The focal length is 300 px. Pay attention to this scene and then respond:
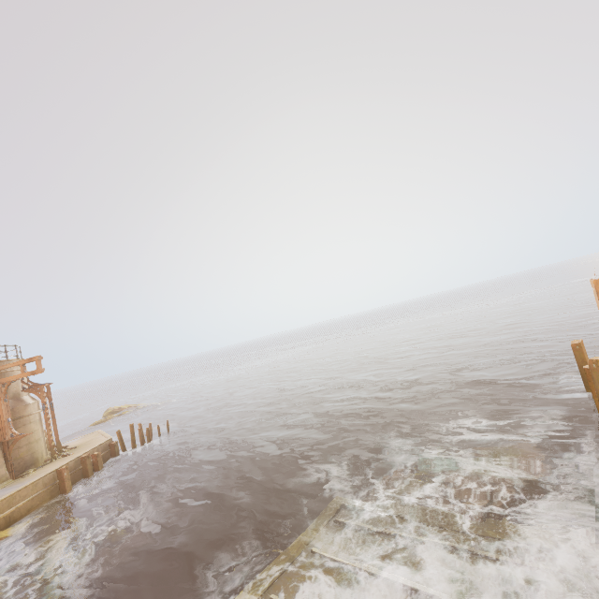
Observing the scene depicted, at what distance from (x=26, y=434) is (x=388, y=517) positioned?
792 inches

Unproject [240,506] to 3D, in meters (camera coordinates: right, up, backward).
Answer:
(-2.58, -9.01, -13.02)

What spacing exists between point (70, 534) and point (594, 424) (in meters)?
23.1

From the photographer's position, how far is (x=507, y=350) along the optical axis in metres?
28.0

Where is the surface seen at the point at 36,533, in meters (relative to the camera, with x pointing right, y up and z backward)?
(-13.16, -11.75, -15.02)

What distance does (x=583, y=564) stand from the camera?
6.14 metres

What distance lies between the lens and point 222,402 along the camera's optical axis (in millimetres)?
37875

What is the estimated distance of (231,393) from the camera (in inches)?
1699

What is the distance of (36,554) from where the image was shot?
40.3ft

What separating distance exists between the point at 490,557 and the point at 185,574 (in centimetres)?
923

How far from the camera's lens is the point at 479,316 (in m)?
59.3

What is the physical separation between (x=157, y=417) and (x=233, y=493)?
2947 centimetres

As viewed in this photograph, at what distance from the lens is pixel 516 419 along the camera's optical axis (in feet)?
47.7

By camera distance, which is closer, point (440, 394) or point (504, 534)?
point (504, 534)

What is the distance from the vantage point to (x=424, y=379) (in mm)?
25406

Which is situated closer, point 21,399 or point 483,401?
point 483,401

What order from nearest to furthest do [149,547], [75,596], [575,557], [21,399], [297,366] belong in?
[575,557]
[75,596]
[149,547]
[21,399]
[297,366]

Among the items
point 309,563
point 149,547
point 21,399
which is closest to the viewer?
point 309,563

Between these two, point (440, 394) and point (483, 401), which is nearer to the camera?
point (483, 401)

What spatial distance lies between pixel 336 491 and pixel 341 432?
20.3ft

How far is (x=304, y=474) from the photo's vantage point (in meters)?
14.4

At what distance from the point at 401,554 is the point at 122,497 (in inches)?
656

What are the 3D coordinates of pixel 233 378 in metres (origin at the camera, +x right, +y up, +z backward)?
(-13.38, -16.03, -60.72)
